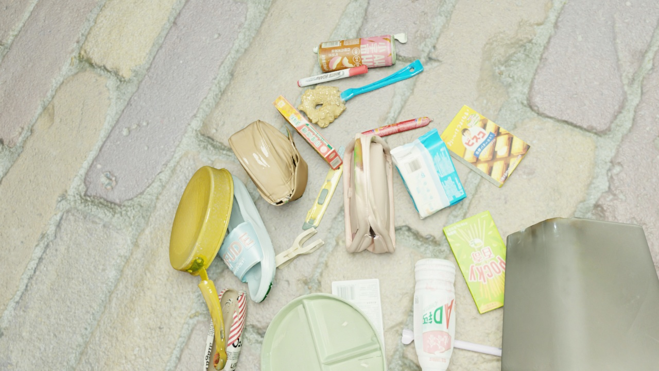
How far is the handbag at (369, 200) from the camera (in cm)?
76.4
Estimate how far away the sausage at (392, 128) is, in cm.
89.3
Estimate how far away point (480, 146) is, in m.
0.832
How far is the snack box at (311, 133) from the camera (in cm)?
88.3
